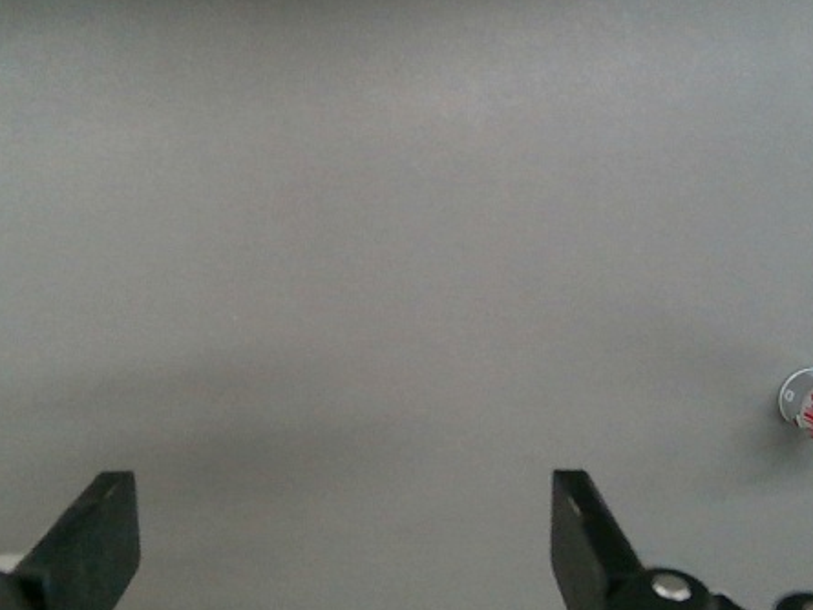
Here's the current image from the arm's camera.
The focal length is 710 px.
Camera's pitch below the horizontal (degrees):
79 degrees
